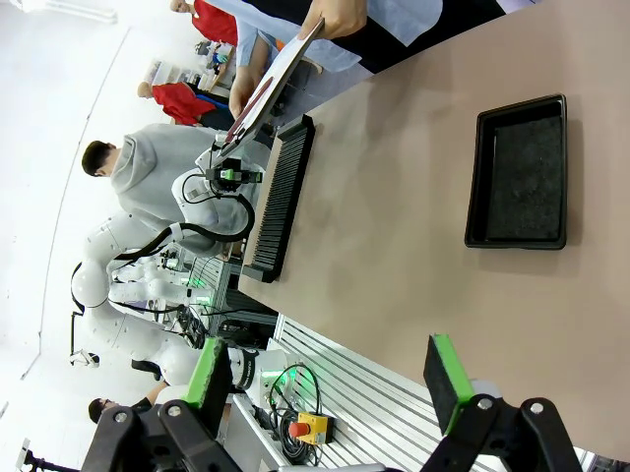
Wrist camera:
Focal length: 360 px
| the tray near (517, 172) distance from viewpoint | 38.9 centimeters |
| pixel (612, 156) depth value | 28.1 centimeters |
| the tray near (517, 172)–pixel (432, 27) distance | 41.1 centimeters |
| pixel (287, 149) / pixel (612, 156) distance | 91.1 centimeters |
